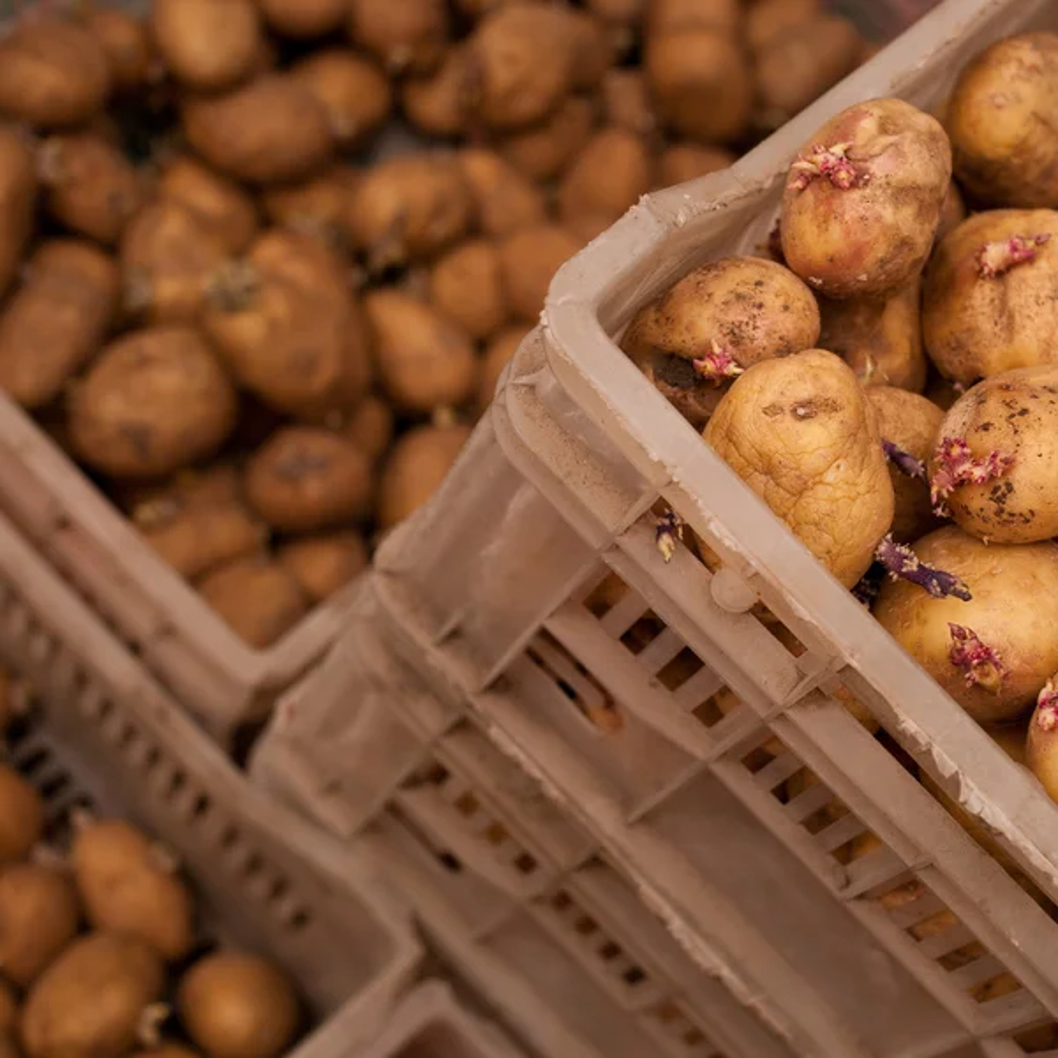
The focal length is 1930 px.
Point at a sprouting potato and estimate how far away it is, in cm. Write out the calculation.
Pixel: (810, 455)
Endpoints: (759, 362), (870, 565)
Apparent size = sqrt((870 - 759)^2 + (565 - 362)^2) = 231 px
Actual size ≈ 7.3 cm
Distance = focal length * actual size / apparent size = 1930 * 7.3 / 231 = 61.0 cm
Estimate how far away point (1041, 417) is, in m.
0.631
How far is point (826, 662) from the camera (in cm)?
56.8
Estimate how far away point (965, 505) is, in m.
0.638
